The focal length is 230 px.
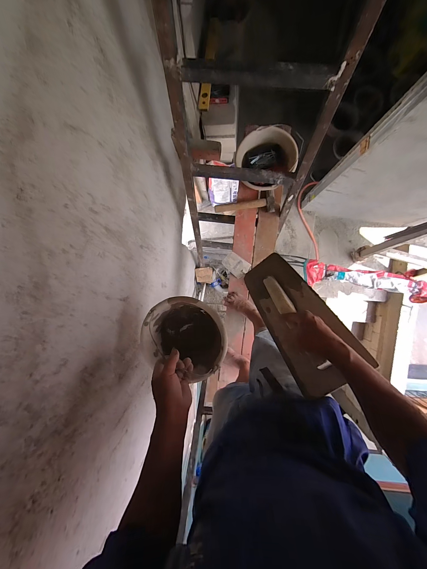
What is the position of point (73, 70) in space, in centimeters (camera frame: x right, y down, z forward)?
(-25.5, -38.9, 41.3)

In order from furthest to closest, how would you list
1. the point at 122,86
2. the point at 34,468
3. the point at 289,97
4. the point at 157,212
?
the point at 289,97, the point at 157,212, the point at 122,86, the point at 34,468

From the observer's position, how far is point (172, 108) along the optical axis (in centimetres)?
65.6

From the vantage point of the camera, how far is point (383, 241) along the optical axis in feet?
6.551

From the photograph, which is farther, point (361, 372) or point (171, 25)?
point (171, 25)

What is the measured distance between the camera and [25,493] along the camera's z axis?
401 mm

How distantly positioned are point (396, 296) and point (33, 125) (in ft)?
9.538

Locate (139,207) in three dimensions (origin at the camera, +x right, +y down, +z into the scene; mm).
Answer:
(-246, -253, 754)

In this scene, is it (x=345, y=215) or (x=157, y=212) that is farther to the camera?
(x=345, y=215)

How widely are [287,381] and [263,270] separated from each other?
12.37 inches

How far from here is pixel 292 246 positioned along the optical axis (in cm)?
224.6

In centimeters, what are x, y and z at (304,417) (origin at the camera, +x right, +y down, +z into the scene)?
(16.7, 24.4, 42.0)

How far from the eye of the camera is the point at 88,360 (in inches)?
21.63

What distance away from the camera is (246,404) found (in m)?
0.552

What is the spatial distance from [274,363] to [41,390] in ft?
1.781

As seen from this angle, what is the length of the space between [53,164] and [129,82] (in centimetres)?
39.9

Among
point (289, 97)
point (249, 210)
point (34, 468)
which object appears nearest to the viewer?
point (34, 468)

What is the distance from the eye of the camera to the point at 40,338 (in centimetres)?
40.1

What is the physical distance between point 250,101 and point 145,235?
2.213 meters

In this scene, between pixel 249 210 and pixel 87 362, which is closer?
pixel 87 362

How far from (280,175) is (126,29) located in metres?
0.602

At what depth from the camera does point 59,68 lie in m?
0.386

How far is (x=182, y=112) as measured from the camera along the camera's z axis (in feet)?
2.191
